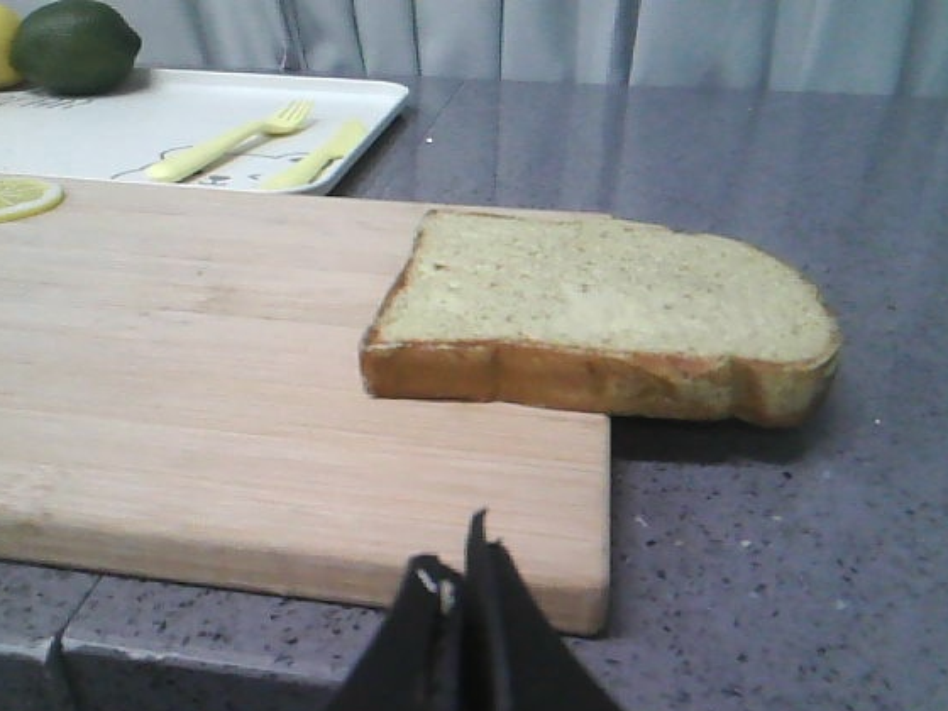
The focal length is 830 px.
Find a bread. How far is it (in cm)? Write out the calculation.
Pixel: (601, 314)
Edge pixels: (386, 297), (838, 333)
Size in the image = √((838 - 386)² + (333 - 297)²) = 453 px
Real size ≈ 14.0 cm
Depth = focal length × real size / size in the image = 830 × 14.0 / 453 = 25.7 cm
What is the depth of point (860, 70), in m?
0.667
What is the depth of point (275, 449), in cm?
22.6
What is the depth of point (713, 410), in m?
0.242
